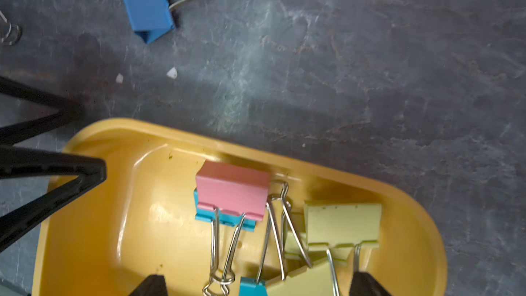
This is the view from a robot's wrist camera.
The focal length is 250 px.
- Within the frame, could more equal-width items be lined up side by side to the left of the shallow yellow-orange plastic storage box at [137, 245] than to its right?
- No.
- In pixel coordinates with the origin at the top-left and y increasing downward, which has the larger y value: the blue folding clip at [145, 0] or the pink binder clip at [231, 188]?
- The pink binder clip.
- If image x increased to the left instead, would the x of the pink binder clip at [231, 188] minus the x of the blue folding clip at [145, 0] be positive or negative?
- Negative.
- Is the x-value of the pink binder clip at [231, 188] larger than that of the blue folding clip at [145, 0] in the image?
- Yes.
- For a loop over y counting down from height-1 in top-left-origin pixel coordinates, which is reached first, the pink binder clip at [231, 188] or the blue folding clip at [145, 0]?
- The pink binder clip.
